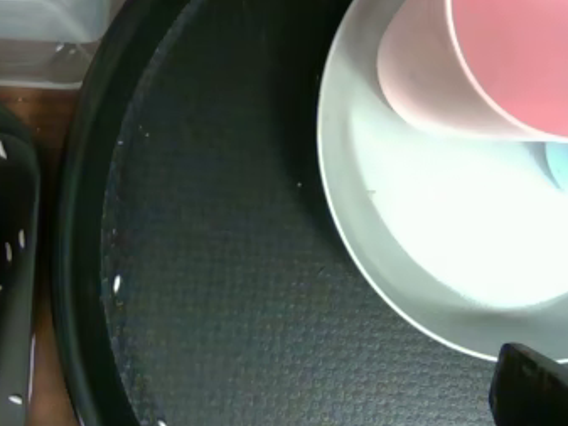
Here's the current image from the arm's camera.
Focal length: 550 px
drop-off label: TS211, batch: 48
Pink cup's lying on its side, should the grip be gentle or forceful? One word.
Gentle
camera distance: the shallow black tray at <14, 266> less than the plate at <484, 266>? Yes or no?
Yes.
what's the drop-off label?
The drop-off label is TS211.
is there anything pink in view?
Yes, a pink cup.
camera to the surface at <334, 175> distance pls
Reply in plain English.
From the lens, the surface at <334, 175> is about 222 millimetres away.
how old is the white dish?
Can't tell its age from a photo.
